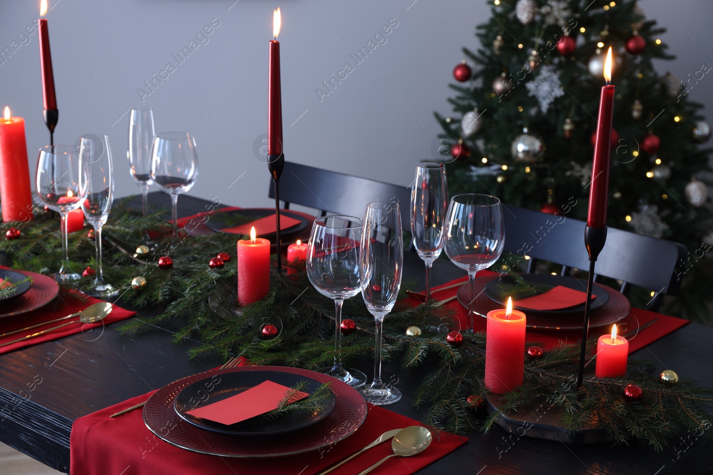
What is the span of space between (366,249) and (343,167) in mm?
2724

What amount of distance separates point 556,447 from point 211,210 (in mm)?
1192

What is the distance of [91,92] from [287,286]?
3.04 metres

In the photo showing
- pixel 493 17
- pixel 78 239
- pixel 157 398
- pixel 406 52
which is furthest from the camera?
pixel 406 52

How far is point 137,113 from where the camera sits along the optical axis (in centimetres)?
151

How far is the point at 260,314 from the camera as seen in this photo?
102cm

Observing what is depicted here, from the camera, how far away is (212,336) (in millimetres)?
981

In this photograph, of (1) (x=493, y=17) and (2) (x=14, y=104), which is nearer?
(1) (x=493, y=17)

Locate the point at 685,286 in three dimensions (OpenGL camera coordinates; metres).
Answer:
(1.29, -0.19, -2.64)

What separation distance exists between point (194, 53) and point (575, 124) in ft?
6.62

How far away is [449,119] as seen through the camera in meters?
2.79

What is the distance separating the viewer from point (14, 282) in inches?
44.7

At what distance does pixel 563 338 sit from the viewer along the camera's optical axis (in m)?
1.03

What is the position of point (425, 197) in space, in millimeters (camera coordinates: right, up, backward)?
(109, 63, -1066)

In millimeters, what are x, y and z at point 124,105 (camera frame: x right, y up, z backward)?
(-1262, 717, -3662)

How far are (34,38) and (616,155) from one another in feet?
9.98

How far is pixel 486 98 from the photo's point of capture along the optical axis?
8.57 ft

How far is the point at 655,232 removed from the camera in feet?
8.16

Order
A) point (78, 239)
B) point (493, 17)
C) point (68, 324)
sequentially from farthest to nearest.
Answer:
point (493, 17) > point (78, 239) > point (68, 324)

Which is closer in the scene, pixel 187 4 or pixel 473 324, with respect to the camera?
pixel 473 324

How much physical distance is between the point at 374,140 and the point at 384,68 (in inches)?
14.1

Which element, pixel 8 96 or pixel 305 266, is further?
pixel 8 96

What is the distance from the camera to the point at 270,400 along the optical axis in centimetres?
75
